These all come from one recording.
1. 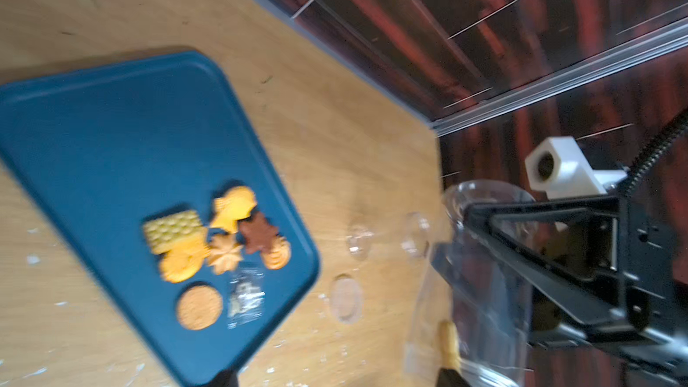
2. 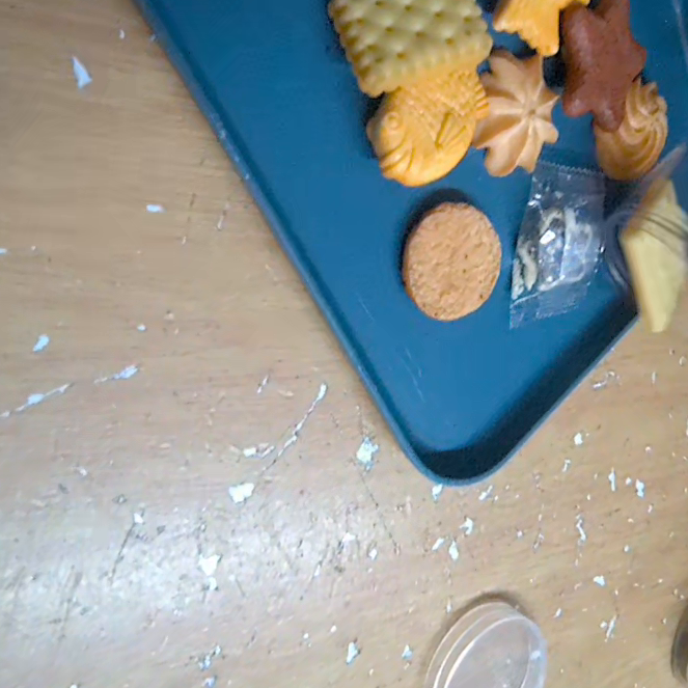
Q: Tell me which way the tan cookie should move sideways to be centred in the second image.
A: left
